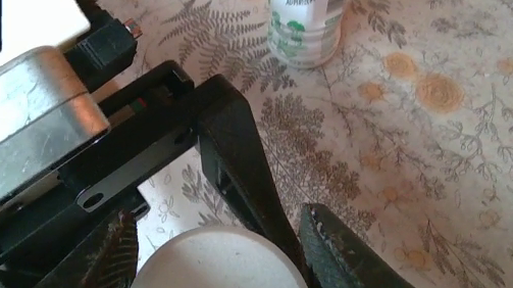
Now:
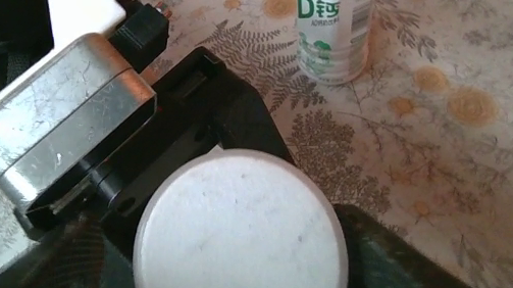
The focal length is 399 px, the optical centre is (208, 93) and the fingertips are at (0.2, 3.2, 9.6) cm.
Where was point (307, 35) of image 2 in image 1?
[281, 14]
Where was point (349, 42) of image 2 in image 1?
[323, 23]
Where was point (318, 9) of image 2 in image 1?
out of view
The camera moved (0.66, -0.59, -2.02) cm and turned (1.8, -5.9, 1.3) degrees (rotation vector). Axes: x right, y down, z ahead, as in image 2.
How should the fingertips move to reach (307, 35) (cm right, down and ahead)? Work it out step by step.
In image 1: (281, 14)
Lens distortion: small
Corrected for the turn = (281, 14) rotated by (-1.8, 5.9, -1.3) degrees = (322, 23)
Shift in x = 322 - 307 = 15 px
Pixels from centre = 322 - 208 = 114 px
Depth = (focal length * move right - pixels from centre * move ahead) / shift = (399 * 0.66 - 114 * (-2.02)) / 15 = (263.34 - (-230.28)) / 15 = 493.62 / 15 = 32.9 cm
Right of the camera = (x - centre x) * depth / focal length = (307 - 208) * 32.9 / 399 = 8.2 cm
Down from the camera = (y - centre y) * depth / focal length = (35 - 93) * 32.9 / 399 = -4.8 cm
Offset = (right, down, depth) - fingertips = (8.2, -4.8, 32.9) - (0.2, 3.2, 9.6) = (8.0, -8.0, 23.3) cm
If I closed now, would that point be between the fingertips? no
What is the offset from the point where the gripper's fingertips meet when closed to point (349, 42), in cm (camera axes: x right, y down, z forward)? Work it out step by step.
In image 1: (323, 23)
Lens distortion: small
Corrected for the turn = (323, 23) rotated by (-1.8, 5.9, -1.3) degrees = (367, 30)
Shift in x = 367 - 349 = 18 px
Pixels from centre = 367 - 208 = 159 px
Depth = (focal length * move right - pixels from centre * move ahead) / shift = (399 * 0.66 - 159 * (-2.02)) / 18 = (263.34 - (-321.18)) / 18 = 584.52 / 18 = 32.5 cm
Right of the camera = (x - centre x) * depth / focal length = (349 - 208) * 32.5 / 399 = 11.5 cm
Down from the camera = (y - centre y) * depth / focal length = (42 - 93) * 32.5 / 399 = -4.2 cm
Offset = (right, down, depth) - fingertips = (11.5, -4.2, 32.5) - (0.2, 3.2, 9.6) = (11.3, -7.4, 22.9) cm
If I closed now, would that point be between the fingertips? no
